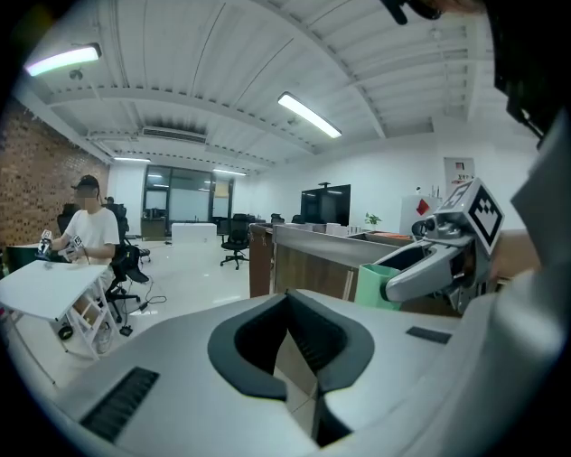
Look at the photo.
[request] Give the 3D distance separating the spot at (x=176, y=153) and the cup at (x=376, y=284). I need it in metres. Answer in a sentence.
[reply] The Euclidean distance from the spot at (x=176, y=153) to the cup at (x=376, y=284) measures 5.30 m.
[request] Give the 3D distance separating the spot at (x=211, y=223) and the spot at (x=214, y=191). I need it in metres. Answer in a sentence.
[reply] The Euclidean distance from the spot at (x=211, y=223) to the spot at (x=214, y=191) measures 1.11 m.
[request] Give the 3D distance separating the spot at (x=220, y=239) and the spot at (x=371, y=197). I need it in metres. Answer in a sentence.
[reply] The Euclidean distance from the spot at (x=220, y=239) to the spot at (x=371, y=197) measures 4.87 m.
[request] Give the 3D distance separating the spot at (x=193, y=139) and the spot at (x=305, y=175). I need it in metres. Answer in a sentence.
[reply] The Euclidean distance from the spot at (x=193, y=139) to the spot at (x=305, y=175) measures 2.82 m.
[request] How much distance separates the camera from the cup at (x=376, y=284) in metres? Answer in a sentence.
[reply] From where the picture was taken, the cup at (x=376, y=284) is about 0.12 m away.
